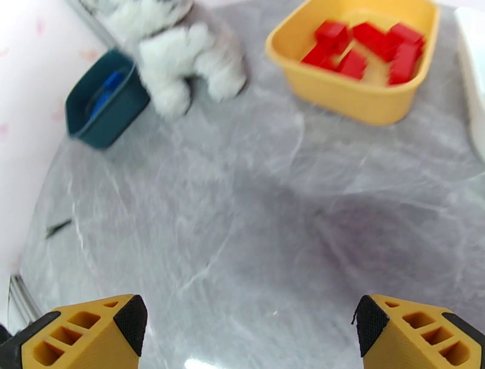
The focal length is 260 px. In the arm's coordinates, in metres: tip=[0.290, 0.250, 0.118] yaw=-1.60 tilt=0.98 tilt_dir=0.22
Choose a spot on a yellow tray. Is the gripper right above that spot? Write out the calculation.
Yellow tray: pixel (339, 91)
Spot straight below the gripper: (300, 306)
Offset right in the image ≈ 0.057 m
Offset up in the image ≈ 0.163 m
Image right, in the arm's axes = (cos(yaw), sin(yaw)) = (cos(-1.60), sin(-1.60)) = (-0.029, -1.000)
Image up, in the arm's axes = (-sin(yaw), cos(yaw)) = (1.000, -0.029)
Move = offset right · image right + offset up · image up = 0.057 · (-0.029, -1.000) + 0.163 · (1.000, -0.029) = (0.161, -0.062) m
New position = tip + move = (0.290, 0.250) + (0.161, -0.062) = (0.451, 0.188) m
Length of the move = √(0.161² + (-0.062)²) = 0.173 m
Lined up (within 0.02 m)? 0.173 ≥ 0.02, so no
